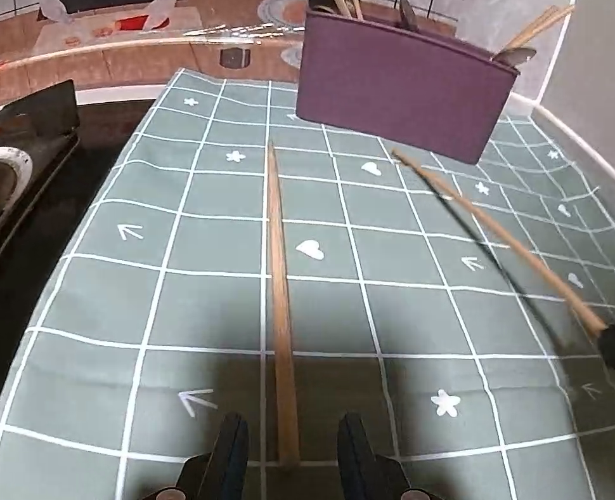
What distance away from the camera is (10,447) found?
0.09 meters

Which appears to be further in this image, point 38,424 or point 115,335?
point 115,335

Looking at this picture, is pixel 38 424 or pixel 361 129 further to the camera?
pixel 361 129

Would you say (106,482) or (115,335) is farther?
(115,335)

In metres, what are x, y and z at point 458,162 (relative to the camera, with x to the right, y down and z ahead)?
(0.138, -0.084, 0.337)

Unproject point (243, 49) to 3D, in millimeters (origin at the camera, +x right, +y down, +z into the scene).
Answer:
(-67, -224, 389)

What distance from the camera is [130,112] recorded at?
31.8cm

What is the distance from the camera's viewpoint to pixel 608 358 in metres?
0.13

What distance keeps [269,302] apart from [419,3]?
394 mm

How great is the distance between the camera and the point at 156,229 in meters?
0.20

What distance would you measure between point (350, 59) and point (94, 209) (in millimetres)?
232

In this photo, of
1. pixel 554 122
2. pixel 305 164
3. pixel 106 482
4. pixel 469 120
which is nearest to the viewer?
pixel 106 482

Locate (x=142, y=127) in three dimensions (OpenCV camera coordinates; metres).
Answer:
(-0.128, -0.102, 0.283)

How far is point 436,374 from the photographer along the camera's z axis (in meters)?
0.16

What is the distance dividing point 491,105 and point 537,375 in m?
0.24

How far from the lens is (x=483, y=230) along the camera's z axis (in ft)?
0.84

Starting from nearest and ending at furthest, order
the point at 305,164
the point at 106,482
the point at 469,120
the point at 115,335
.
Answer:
the point at 106,482 < the point at 115,335 < the point at 305,164 < the point at 469,120

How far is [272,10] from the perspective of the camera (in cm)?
37.2

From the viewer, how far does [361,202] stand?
253 millimetres

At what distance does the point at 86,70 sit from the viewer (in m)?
0.37

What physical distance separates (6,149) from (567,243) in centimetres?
46.8

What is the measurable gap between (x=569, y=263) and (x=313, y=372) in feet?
0.75

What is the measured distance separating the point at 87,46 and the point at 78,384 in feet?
1.37
